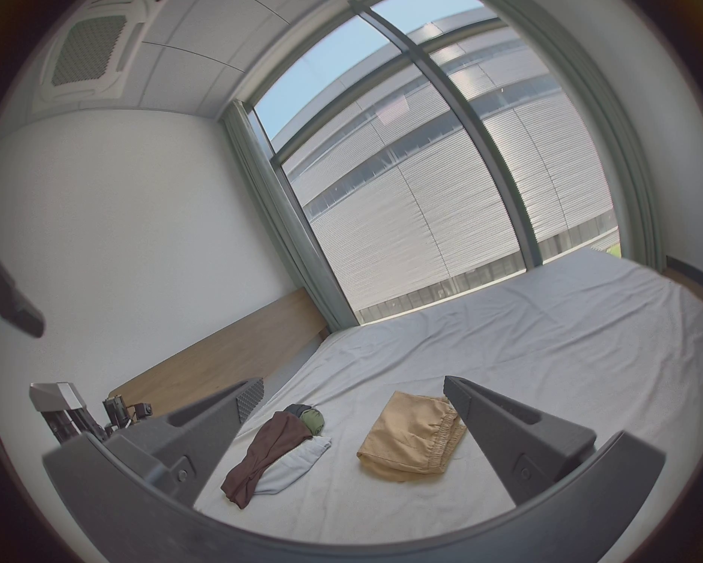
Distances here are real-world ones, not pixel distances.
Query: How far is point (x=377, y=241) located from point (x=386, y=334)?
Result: ~665 mm.
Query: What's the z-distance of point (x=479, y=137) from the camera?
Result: ~849 mm.
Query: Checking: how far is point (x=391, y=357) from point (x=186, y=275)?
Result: ~1245 mm.
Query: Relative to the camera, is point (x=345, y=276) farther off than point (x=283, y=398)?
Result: Yep.
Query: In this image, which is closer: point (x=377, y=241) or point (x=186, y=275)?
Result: Point (x=186, y=275).
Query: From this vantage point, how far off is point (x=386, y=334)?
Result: ~1171 mm.
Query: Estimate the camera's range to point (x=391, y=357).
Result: ~888 mm.
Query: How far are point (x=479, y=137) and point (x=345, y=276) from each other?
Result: ~1361 mm.
